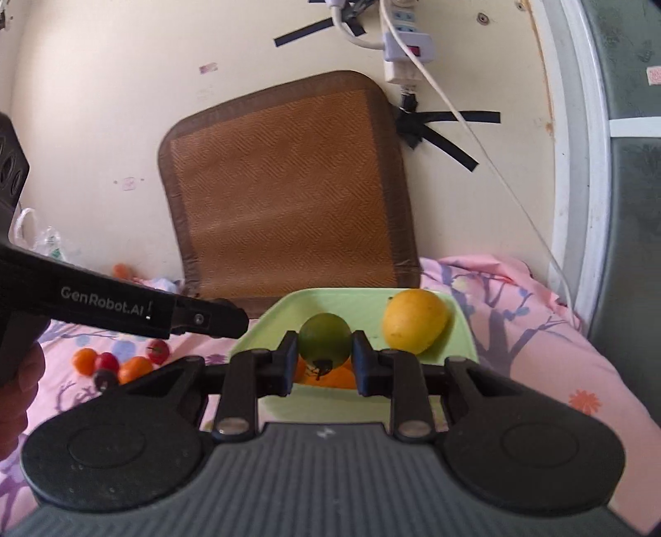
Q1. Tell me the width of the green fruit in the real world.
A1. 2.5cm.

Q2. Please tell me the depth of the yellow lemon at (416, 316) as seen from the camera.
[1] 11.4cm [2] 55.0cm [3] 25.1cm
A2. 3

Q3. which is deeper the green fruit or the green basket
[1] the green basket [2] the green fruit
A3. 1

